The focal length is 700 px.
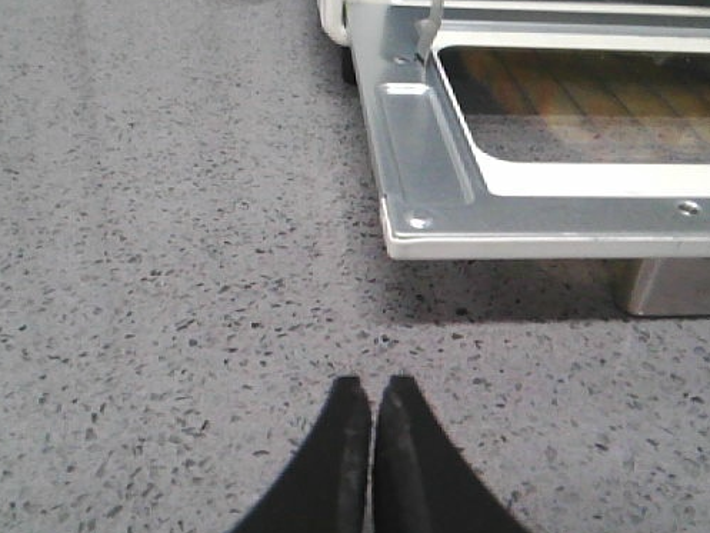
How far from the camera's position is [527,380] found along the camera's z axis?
0.179 metres

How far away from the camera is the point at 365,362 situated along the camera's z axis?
0.600 ft

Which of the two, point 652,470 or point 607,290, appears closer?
point 652,470

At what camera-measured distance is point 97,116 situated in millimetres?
288

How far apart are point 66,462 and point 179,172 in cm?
12.3

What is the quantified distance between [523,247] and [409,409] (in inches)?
3.23

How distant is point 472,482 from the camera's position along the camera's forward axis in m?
0.082

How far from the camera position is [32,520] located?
0.488ft

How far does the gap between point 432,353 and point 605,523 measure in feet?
0.187

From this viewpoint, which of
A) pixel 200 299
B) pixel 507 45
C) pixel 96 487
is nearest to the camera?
pixel 96 487

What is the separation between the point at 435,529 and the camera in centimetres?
7.3

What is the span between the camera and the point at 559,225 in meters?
0.173

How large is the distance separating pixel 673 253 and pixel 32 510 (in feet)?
0.511

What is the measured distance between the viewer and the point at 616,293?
0.664 feet

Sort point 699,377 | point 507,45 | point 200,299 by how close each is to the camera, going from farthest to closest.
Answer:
point 507,45 → point 200,299 → point 699,377

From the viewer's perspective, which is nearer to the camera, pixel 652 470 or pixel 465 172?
pixel 652 470

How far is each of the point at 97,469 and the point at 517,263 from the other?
0.128 metres

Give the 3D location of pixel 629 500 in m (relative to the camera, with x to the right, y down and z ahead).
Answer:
(0.059, 0.050, 0.153)

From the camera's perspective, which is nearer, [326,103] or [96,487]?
[96,487]

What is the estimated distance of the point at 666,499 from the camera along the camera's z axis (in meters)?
0.153

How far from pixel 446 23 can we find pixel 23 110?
0.585 ft

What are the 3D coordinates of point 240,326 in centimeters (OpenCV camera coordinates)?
(-3.1, 1.6, 19.3)

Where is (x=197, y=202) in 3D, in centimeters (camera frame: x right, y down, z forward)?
(-5.3, -2.2, 24.0)
